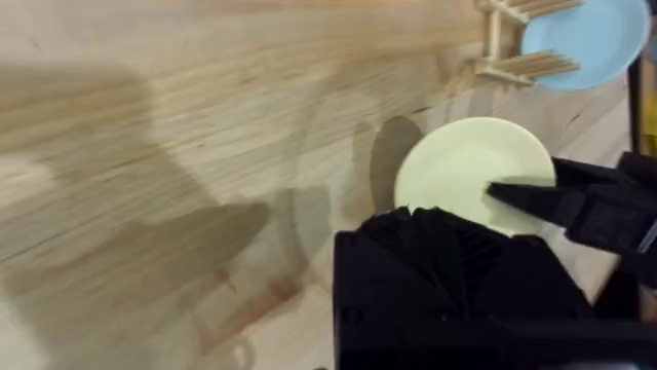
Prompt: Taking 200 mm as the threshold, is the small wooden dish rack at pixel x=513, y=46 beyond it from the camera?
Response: yes

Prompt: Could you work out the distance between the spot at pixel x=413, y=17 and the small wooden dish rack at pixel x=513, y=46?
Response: roughly 191 mm

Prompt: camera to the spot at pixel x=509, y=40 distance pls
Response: roughly 437 mm

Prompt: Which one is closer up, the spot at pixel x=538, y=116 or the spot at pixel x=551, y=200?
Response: the spot at pixel x=551, y=200

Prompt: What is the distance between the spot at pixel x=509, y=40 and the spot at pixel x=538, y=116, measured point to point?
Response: roughly 129 mm

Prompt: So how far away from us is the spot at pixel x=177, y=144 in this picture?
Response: roughly 203 mm

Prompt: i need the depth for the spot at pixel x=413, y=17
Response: roughly 324 mm

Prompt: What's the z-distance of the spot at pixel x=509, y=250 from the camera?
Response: roughly 159 mm

